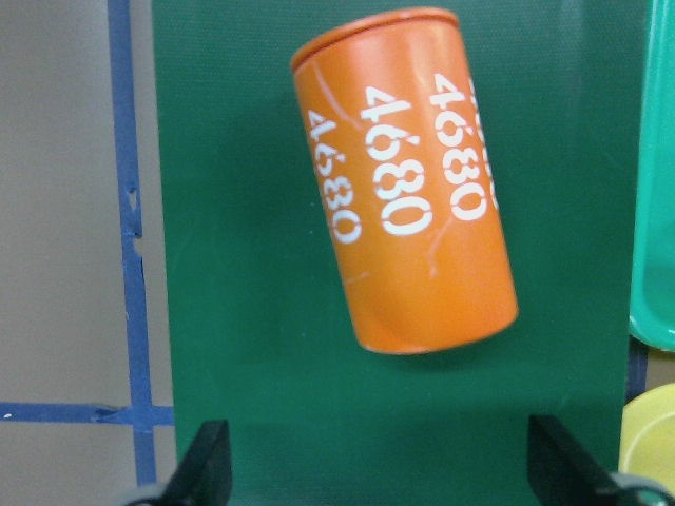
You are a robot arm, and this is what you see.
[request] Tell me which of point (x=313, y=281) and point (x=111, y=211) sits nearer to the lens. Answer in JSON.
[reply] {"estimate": "point (x=313, y=281)"}
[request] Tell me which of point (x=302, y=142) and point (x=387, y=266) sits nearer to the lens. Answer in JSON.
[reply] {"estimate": "point (x=387, y=266)"}
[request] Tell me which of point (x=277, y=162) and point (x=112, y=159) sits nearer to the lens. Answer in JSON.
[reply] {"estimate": "point (x=277, y=162)"}
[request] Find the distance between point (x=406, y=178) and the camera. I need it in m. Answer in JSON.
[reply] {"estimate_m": 0.119}
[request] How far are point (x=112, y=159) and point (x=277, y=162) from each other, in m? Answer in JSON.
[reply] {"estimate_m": 0.113}
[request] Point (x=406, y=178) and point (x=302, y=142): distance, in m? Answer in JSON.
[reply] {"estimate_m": 0.047}
